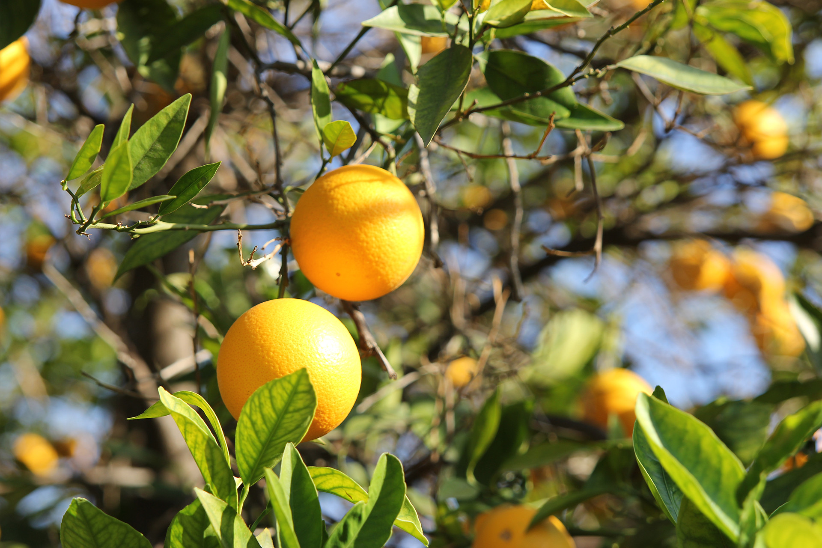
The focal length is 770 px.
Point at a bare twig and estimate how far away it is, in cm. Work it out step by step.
Pixel: (367, 338)
Edges: (340, 299), (394, 379)
Span in pixels = sqrt((394 - 340)^2 + (379 - 299)^2) = 97 px
Physical span ≈ 6.0 cm
Distance from the camera = focal length * physical span / span in pixels = 770 * 6.0 / 97 = 47.6 cm
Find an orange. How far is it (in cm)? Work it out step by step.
Pixel: (287, 353)
Edges: (224, 340), (360, 378)
Span in pixels = sqrt((360 - 224)^2 + (378 - 340)^2) = 141 px
Physical span ≈ 7.2 cm
Distance from the camera = focal length * physical span / span in pixels = 770 * 7.2 / 141 = 39.3 cm
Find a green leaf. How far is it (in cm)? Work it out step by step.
Pixel: (695, 461)
Edges: (642, 394), (737, 537)
Span in pixels = sqrt((737 - 642)^2 + (537 - 394)^2) = 172 px
Physical span ≈ 7.0 cm
Distance from the camera = focal length * physical span / span in pixels = 770 * 7.0 / 172 = 31.3 cm
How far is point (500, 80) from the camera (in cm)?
48.4
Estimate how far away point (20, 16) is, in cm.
55.8
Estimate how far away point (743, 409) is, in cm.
56.2
